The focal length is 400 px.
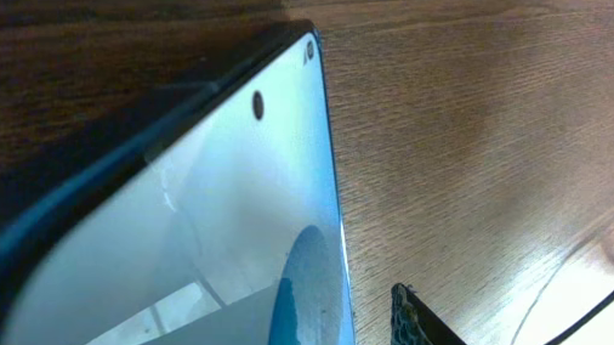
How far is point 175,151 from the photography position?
6.6 centimetres

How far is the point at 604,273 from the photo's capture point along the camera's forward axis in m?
0.305

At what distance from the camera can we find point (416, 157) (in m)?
0.119

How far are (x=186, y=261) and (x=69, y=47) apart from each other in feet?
0.130

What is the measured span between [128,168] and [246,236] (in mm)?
28

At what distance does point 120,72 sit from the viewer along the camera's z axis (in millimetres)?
67

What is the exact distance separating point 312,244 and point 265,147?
0.028 m

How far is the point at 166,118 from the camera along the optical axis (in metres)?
0.067

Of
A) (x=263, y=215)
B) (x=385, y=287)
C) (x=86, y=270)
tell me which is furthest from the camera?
(x=385, y=287)

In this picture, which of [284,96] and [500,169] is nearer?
[284,96]

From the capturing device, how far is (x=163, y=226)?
68 millimetres

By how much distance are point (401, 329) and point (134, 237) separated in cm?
5.6

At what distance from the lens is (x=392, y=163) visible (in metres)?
0.113

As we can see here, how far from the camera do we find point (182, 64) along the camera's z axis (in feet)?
0.237

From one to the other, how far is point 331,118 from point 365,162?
0.060 ft

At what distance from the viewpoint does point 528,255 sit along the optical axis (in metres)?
0.195

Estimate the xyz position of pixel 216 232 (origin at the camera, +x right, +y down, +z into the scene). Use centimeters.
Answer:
(-1.7, 1.1, 7.6)

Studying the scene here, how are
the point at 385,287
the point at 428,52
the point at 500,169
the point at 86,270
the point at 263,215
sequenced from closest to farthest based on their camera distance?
the point at 86,270 → the point at 263,215 → the point at 428,52 → the point at 385,287 → the point at 500,169

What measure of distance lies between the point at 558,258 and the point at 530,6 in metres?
0.162

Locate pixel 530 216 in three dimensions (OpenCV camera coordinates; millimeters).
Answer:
(107, 21, 182)

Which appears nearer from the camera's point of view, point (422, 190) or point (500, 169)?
point (422, 190)

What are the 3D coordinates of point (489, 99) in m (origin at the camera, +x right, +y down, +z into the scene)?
(0.063, -0.025, 0.132)
